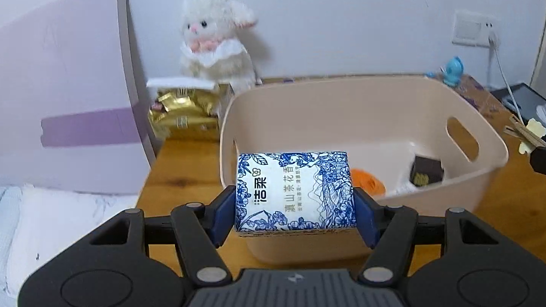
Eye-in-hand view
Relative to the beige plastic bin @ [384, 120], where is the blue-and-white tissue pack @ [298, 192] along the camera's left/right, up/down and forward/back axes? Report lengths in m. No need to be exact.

left 0.13 metres, down 0.04 metres and back 0.28 metres

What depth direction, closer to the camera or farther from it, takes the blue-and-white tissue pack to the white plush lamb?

farther

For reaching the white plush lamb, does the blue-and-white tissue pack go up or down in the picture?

up

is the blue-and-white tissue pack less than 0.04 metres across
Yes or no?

no

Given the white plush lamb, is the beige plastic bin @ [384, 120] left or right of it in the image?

right

